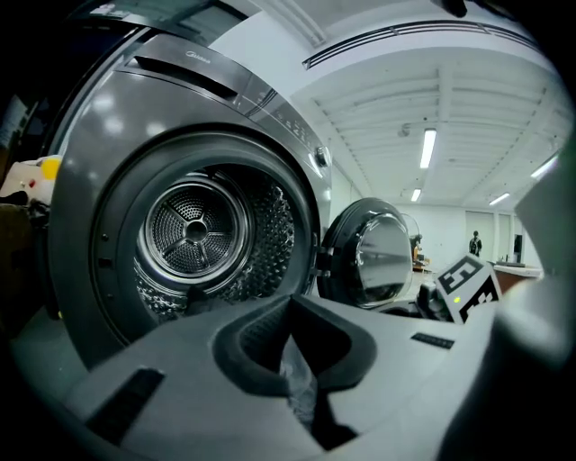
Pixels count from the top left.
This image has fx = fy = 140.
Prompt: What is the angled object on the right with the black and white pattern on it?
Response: It looks like a block with square black and white markers on its faces, probably for tracking.

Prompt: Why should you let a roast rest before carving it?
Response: Resting helps the meat hold on to its juices, so less runs out when you slice it.

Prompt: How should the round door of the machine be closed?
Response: Swing it gently on its hinge and push until it latches, keeping the gripper clear of the opening.

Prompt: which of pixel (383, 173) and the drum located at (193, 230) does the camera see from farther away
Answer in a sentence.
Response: Of the pair pixel (383, 173) and the drum located at (193, 230), the one farther out is pixel (383, 173).

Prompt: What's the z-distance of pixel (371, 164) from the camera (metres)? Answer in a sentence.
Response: From the lens, pixel (371, 164) is about 3.00 meters away.

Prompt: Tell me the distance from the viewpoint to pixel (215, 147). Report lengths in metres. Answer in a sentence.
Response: The estimated depth of pixel (215, 147) from the camera is 0.17 meters.

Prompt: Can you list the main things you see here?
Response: Front-loading washing machine, gripper, marker block, ceiling lights

